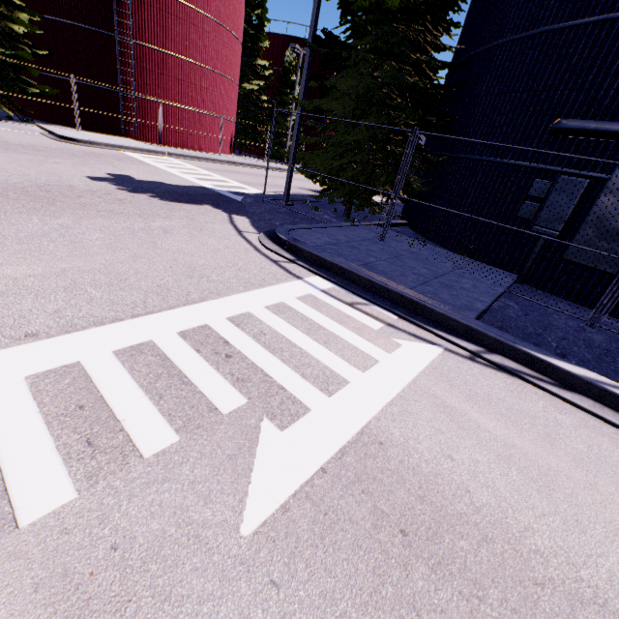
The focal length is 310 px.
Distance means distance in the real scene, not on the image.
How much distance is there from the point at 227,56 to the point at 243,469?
33.2m

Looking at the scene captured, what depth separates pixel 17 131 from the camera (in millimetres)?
16250

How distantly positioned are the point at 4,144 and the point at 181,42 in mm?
16594

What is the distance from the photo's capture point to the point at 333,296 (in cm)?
567

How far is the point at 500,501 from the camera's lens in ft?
8.59

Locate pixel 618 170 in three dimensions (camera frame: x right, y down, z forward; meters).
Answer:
(6.93, -3.11, 6.94)

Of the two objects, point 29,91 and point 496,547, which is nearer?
point 496,547

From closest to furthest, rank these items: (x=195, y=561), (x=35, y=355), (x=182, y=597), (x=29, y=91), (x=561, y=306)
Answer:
1. (x=182, y=597)
2. (x=195, y=561)
3. (x=35, y=355)
4. (x=561, y=306)
5. (x=29, y=91)

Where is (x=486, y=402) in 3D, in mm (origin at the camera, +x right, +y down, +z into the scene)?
(2173, 1143, 3789)

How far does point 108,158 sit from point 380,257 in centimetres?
1428

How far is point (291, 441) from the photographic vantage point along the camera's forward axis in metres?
2.72

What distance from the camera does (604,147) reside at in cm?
725

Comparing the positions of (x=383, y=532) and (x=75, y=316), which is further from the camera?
(x=75, y=316)

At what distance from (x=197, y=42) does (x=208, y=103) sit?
384 cm

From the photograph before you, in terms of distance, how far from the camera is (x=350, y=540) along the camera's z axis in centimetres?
212

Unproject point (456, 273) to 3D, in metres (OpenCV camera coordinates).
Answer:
(3.74, -0.92, 7.84)

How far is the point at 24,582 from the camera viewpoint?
5.32 ft

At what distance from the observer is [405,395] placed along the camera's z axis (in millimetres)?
3605

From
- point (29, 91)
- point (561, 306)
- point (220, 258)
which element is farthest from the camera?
point (29, 91)

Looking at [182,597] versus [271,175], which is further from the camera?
[271,175]

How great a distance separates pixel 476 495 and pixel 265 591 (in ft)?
6.12

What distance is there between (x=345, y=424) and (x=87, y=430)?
2.19m

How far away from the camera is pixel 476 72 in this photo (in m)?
10.2
